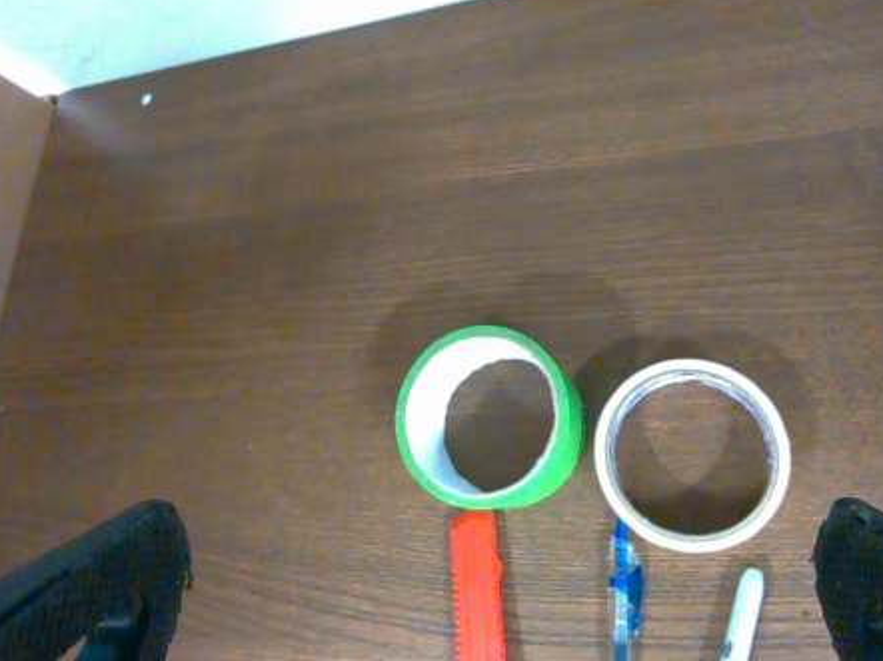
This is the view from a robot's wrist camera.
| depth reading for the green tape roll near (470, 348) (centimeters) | 35 |
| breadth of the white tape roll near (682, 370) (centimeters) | 9 |
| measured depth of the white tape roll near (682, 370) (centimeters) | 33 |
